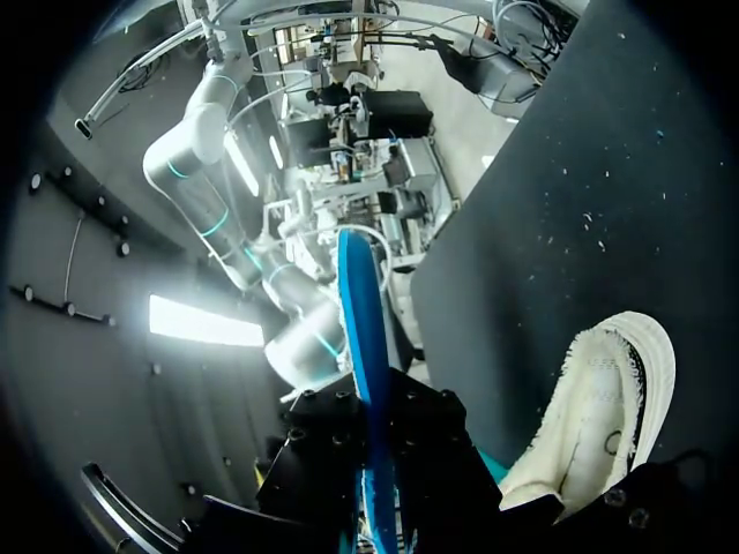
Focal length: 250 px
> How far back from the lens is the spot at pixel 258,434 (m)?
3.410
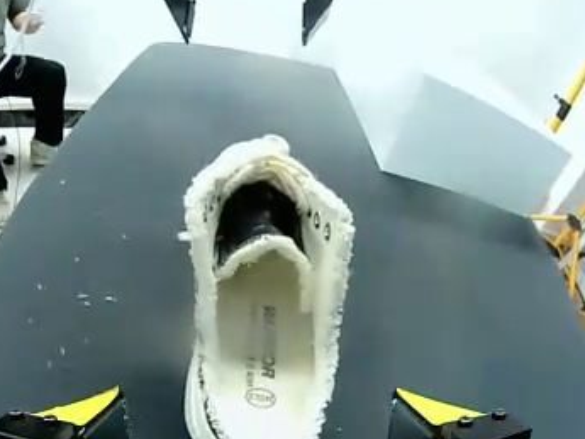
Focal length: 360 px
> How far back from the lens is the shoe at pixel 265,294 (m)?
0.229
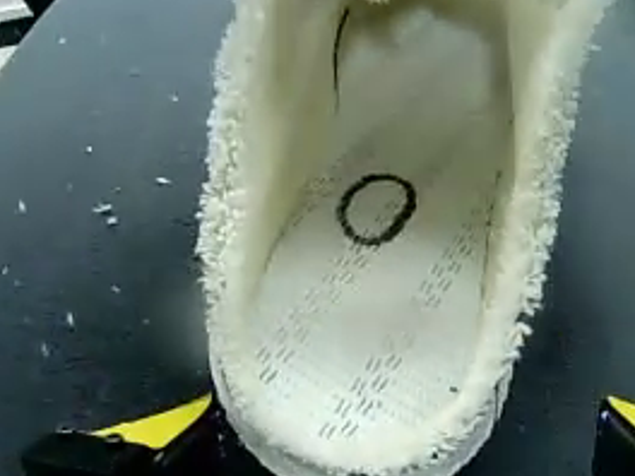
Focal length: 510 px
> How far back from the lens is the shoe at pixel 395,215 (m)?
0.159
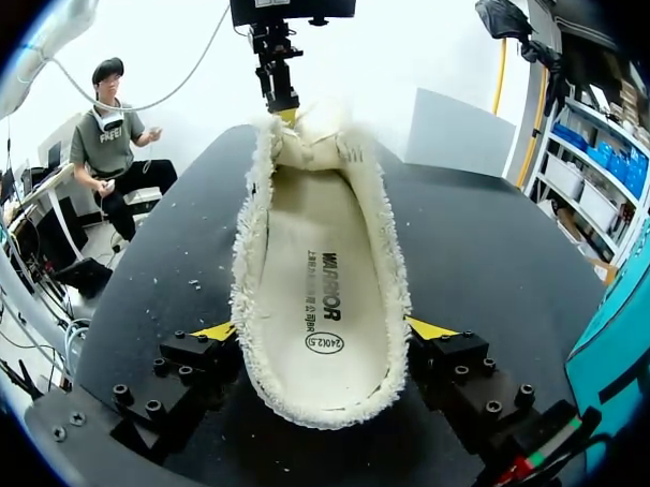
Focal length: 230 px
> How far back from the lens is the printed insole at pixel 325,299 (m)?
0.118
